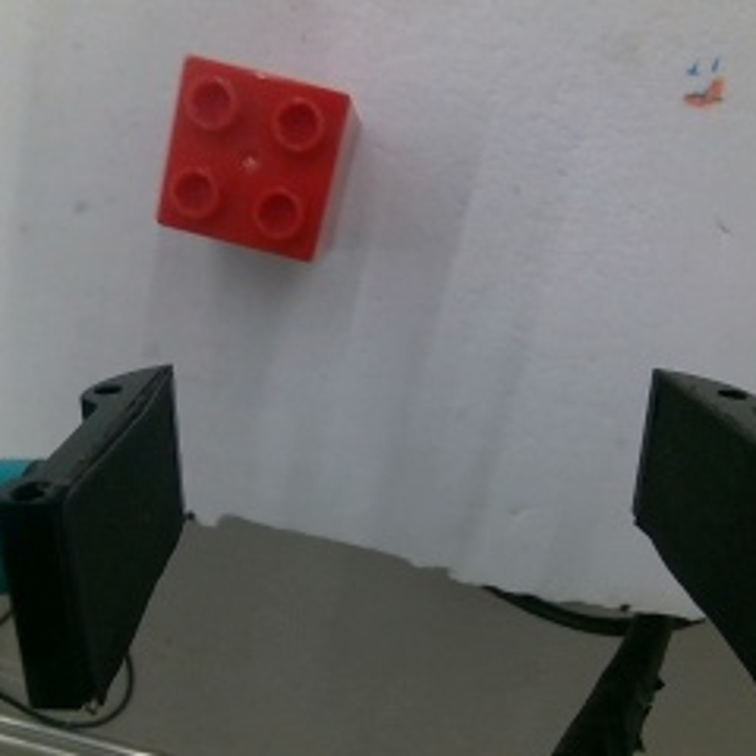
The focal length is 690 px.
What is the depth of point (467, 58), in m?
0.15
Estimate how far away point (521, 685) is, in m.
0.19
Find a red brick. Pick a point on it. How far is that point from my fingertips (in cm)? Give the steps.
Where the fingertips would meet: at (401, 423), depth ~ 11.4 cm
Red brick: at (256, 155), depth ~ 12.5 cm
Ahead = object depth - fingertip depth = 12.5 - 11.4 = 1.1 cm
Right of the fingertips ~ -2.5 cm
Down from the fingertips ~ -4.8 cm
Distance = sqrt(ahead**2 + right**2 + down**2) = sqrt(1.1**2 + (-2.5)**2 + (-4.8)**2) = 5.5 cm
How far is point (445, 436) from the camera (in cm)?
17.3
